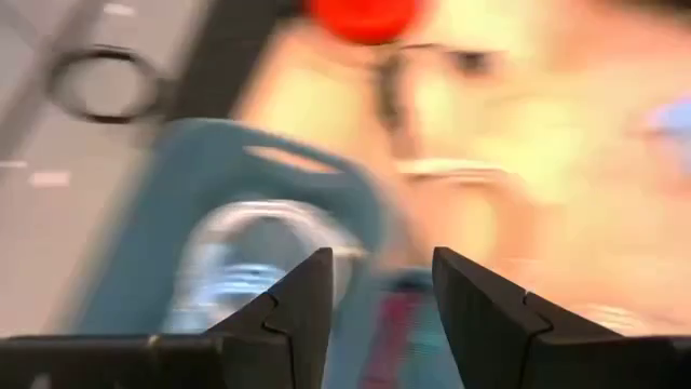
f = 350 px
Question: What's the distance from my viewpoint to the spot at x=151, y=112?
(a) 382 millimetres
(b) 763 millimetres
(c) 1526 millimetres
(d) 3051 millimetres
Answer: (a) 382 millimetres

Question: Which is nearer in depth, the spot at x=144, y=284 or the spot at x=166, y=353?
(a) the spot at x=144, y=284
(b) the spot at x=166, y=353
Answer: (b) the spot at x=166, y=353

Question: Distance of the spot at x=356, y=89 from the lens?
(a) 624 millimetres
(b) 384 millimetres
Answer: (b) 384 millimetres

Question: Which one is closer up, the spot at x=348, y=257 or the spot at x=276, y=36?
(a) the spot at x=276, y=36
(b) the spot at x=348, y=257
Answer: (b) the spot at x=348, y=257

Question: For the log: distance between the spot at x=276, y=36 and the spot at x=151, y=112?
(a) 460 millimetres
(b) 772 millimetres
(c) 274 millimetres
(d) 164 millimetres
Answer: (d) 164 millimetres

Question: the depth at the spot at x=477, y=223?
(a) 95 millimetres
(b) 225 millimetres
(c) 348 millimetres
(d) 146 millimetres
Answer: (c) 348 millimetres

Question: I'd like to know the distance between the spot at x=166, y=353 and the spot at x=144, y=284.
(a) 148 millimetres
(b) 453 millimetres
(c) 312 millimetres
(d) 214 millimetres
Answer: (c) 312 millimetres

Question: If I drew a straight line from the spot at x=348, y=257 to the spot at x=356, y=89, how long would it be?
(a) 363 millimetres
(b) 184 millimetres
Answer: (b) 184 millimetres

